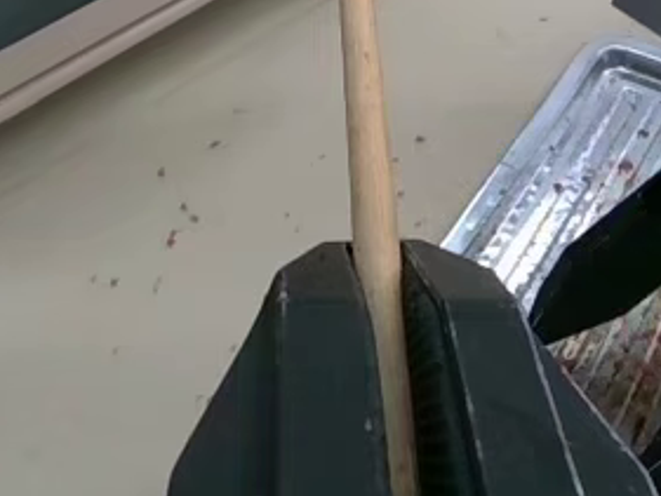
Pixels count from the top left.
Between point (x=262, y=29) and point (x=262, y=149), the one lying at greater depth is point (x=262, y=29).
Comparing how far point (x=553, y=43) and point (x=577, y=346) are from the camera, the nearer is point (x=577, y=346).
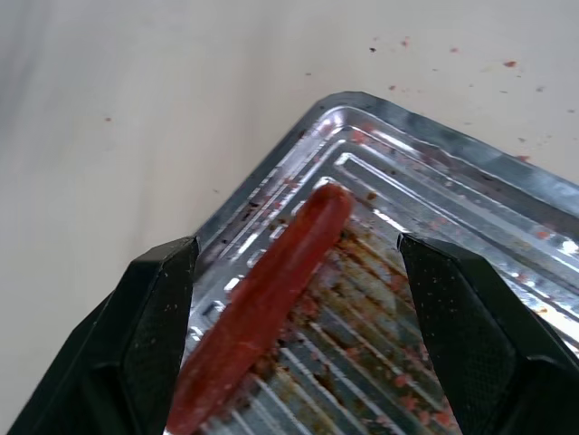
Between the sausage near (x=262, y=294) and point (x=171, y=312), the one lying at greater depth is the sausage near (x=262, y=294).
Comparing how far point (x=180, y=352) and point (x=508, y=159) are from the camera, the nearer is point (x=180, y=352).
